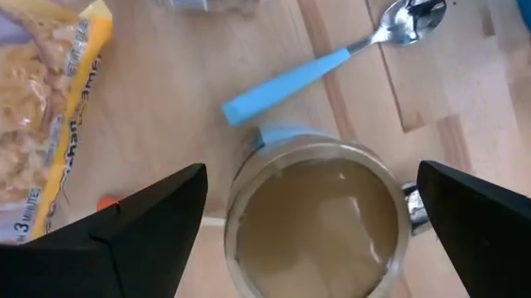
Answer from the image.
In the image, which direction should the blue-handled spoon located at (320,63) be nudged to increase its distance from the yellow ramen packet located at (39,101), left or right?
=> right
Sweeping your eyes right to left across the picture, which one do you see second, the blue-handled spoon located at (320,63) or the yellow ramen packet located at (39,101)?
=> the yellow ramen packet
